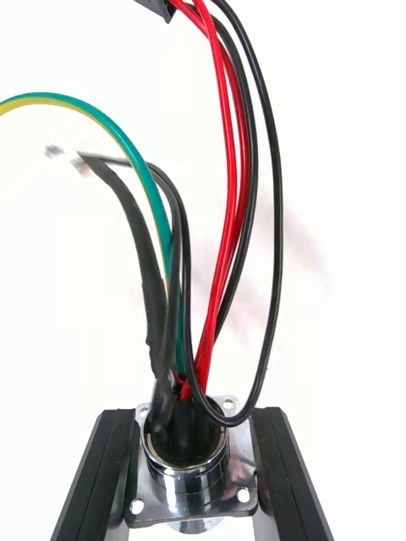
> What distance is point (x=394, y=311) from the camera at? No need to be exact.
Point (x=394, y=311) sits about 16 centimeters away.
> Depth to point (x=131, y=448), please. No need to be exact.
Close to 9 centimeters.
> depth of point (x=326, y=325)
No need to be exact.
Close to 16 centimeters.
